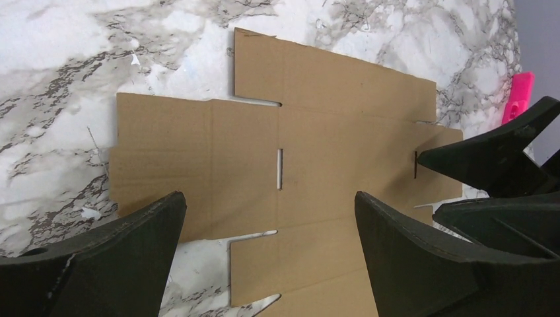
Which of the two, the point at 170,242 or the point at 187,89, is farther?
the point at 187,89

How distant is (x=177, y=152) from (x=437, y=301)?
149 mm

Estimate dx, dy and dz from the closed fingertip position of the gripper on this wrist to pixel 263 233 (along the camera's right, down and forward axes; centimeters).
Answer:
(-0.6, 3.3, 5.9)

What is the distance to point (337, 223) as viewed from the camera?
0.247 meters

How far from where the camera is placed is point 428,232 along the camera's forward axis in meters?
0.092

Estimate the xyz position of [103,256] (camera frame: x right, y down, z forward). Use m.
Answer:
(-0.051, 0.027, 0.081)

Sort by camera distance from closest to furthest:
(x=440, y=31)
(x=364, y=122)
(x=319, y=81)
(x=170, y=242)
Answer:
(x=170, y=242), (x=319, y=81), (x=364, y=122), (x=440, y=31)

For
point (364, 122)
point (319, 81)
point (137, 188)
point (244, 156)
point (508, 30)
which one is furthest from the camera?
point (508, 30)

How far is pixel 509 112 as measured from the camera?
0.443m

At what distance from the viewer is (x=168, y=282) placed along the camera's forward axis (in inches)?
6.68

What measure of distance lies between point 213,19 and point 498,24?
0.469 metres

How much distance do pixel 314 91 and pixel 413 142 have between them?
14.4 cm

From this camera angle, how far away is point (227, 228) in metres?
0.190

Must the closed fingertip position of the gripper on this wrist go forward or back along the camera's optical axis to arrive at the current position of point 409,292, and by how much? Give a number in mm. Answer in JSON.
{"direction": "back", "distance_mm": 62}

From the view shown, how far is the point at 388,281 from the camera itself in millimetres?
104

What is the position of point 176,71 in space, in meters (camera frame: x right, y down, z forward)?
(-0.064, -0.054, 0.171)

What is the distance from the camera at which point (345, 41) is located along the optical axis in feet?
0.821

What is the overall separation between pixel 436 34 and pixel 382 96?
134 millimetres

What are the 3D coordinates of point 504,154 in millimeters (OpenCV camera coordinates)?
(207, -6, 265)

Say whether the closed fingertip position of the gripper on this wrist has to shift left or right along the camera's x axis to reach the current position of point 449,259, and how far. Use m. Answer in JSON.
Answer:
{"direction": "right", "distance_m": 0.047}

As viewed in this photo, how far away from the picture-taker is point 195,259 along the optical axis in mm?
179

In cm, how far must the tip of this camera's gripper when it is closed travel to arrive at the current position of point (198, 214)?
5.7

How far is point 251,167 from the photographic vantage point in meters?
0.200

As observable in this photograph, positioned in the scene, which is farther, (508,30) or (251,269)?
(508,30)

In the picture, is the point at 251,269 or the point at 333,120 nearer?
the point at 251,269

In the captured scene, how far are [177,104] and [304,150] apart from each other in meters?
0.100
